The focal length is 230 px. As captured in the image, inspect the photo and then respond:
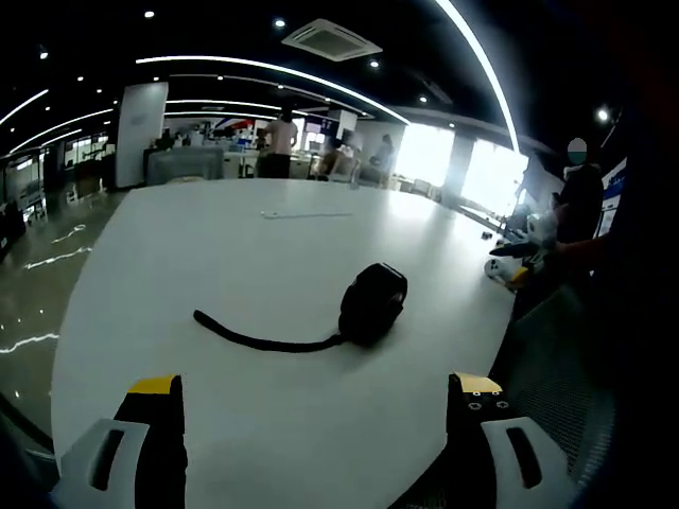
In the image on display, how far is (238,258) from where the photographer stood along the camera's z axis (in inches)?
14.69

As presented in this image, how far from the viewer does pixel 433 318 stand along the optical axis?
32.9 centimetres

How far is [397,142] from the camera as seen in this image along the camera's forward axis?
521.7 cm

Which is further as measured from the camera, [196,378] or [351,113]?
[351,113]

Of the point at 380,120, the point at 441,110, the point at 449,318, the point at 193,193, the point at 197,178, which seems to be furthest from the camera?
the point at 380,120

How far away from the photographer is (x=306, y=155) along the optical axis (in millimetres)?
3724

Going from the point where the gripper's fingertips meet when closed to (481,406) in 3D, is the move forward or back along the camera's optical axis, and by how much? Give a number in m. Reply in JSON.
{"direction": "back", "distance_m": 0.053}

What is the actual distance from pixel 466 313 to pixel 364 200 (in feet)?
2.567

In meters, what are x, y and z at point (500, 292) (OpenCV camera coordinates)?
(0.473, 0.060, 0.471)

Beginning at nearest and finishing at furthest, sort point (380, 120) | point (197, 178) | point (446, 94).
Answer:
1. point (197, 178)
2. point (446, 94)
3. point (380, 120)

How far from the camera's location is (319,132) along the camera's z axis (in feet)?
11.963

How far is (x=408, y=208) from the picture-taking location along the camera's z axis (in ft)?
3.728

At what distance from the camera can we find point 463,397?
0.076 metres

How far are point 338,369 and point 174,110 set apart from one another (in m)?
7.052

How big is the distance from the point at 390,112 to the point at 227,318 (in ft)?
20.444

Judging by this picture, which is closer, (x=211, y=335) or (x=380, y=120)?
(x=211, y=335)

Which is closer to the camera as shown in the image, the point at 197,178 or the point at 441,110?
the point at 197,178

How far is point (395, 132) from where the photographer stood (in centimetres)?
516.6

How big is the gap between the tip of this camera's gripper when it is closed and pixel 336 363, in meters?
0.123

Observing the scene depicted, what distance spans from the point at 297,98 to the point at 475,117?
16.039ft

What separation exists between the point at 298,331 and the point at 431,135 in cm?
616.3

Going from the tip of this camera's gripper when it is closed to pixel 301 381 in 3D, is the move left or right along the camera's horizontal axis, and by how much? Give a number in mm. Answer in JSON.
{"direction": "left", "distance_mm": 27}

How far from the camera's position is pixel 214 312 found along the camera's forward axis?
0.254 metres

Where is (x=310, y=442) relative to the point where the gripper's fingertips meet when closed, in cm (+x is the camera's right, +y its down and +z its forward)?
(-1.6, 8.7, 3.2)

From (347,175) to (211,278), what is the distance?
3301 mm

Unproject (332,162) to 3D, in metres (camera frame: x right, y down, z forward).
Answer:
(0.104, -1.568, 3.026)

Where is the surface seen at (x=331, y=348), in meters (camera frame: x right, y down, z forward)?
(0.007, 0.090, 0.248)
